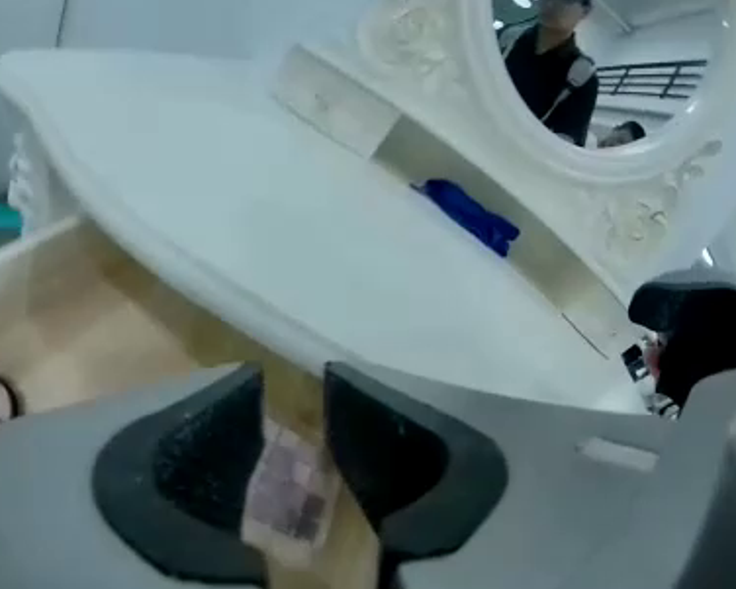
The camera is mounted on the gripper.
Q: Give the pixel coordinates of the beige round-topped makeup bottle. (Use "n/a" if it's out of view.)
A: n/a
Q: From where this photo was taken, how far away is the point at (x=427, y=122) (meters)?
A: 0.324 metres.
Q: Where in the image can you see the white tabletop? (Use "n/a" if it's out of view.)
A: (x=247, y=218)
